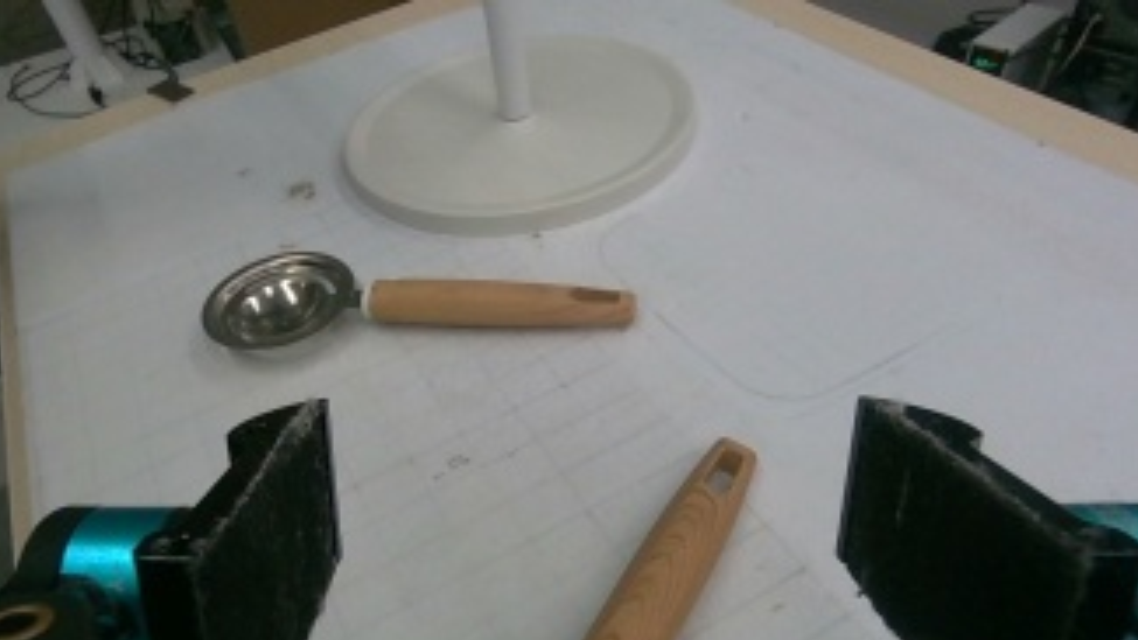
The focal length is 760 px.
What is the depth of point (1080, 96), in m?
1.389
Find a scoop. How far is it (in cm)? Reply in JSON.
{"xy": [278, 302], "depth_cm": 37.0}
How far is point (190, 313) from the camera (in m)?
0.389
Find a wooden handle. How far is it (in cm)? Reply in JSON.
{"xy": [404, 302], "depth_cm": 34.2}
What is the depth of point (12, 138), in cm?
187.0
